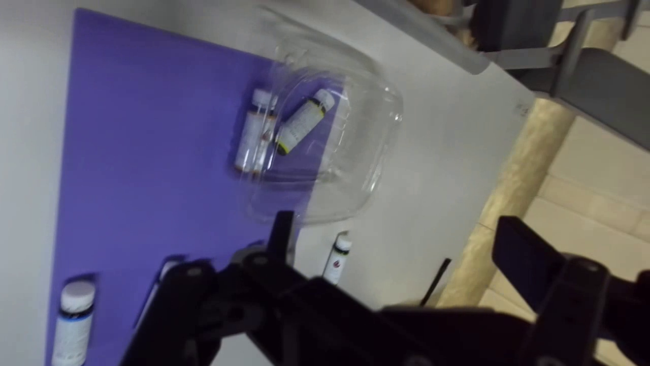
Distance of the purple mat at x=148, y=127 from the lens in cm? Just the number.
29.6
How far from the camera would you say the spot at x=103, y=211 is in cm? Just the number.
30.1
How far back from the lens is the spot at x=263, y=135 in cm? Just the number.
37.4
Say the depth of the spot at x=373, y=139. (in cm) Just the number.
51.0
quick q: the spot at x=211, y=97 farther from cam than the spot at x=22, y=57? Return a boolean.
True
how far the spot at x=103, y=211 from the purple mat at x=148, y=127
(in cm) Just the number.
7.8
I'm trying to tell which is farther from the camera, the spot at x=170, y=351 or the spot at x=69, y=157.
spot at x=69, y=157
